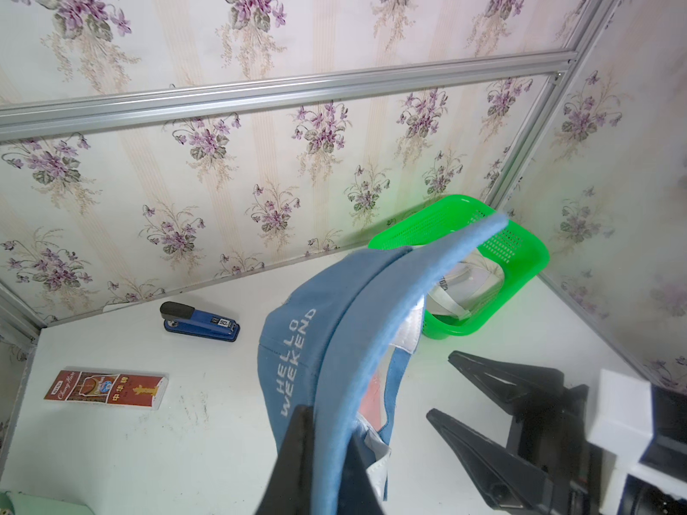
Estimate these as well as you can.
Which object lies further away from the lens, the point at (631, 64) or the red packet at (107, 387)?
point at (631, 64)
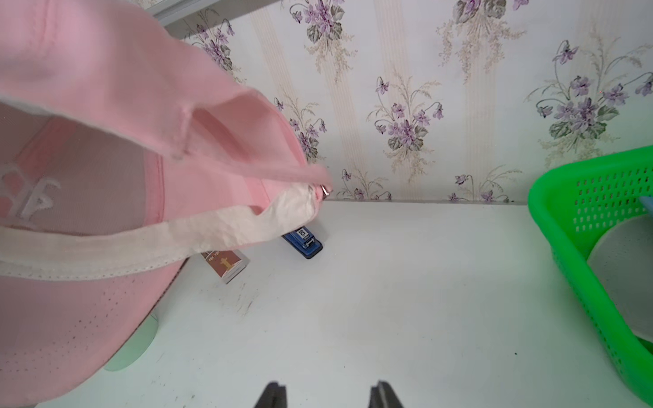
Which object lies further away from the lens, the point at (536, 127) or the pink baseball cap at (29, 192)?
point at (536, 127)
